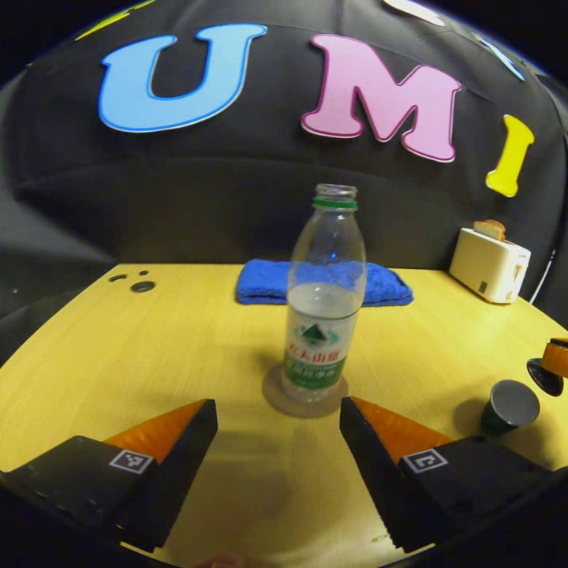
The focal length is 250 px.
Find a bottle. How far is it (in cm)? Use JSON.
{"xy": [326, 281], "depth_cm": 17.8}
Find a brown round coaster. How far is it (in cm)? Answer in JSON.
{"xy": [298, 409], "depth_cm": 24.0}
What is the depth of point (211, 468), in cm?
16.8
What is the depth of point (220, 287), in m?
0.484
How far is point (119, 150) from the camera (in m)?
0.354
